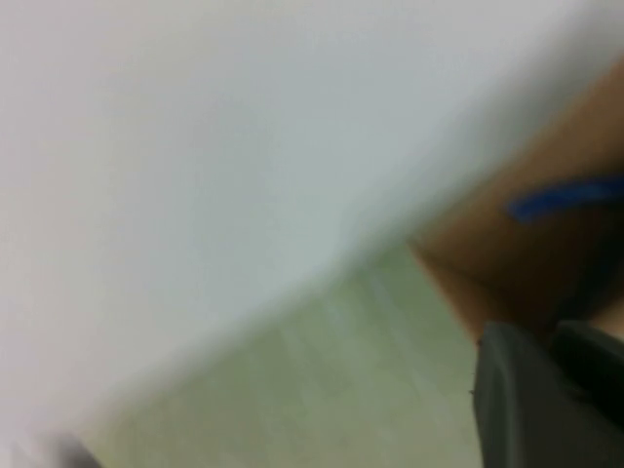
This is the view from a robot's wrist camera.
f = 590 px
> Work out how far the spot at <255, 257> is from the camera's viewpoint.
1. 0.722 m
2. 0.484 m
2
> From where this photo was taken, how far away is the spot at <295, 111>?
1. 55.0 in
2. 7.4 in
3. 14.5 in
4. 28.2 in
3
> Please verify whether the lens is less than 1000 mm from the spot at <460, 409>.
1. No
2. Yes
2
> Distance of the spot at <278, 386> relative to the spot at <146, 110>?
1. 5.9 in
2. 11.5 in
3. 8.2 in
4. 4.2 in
2
